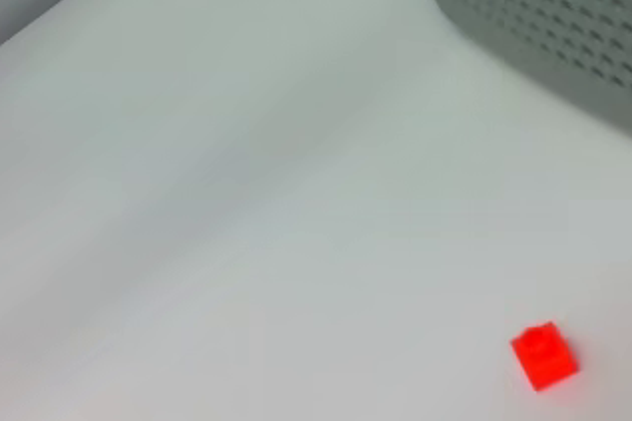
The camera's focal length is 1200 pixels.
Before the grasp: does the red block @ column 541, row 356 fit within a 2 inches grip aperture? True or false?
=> true
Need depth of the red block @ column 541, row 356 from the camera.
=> 38.9 centimeters
